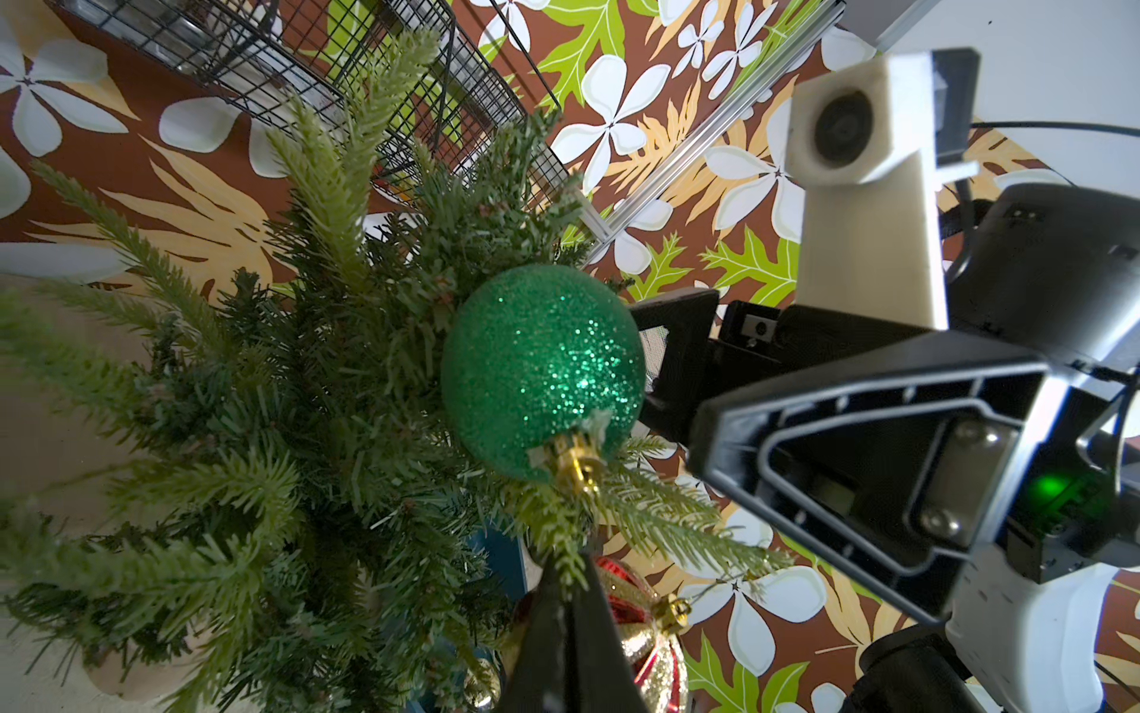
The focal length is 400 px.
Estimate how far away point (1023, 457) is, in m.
0.089
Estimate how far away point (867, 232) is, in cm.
13.2
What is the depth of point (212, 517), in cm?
13.3
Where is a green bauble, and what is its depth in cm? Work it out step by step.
Position in the image: (544, 357)
Edges: (445, 404), (638, 335)
Apparent size = √((638 − 445)² + (404 − 335)²) = 205 px
Physical size ≈ 5.5 cm
Depth = focal length × physical size ÷ apparent size = 400 × 5.5 ÷ 205 = 10.7 cm
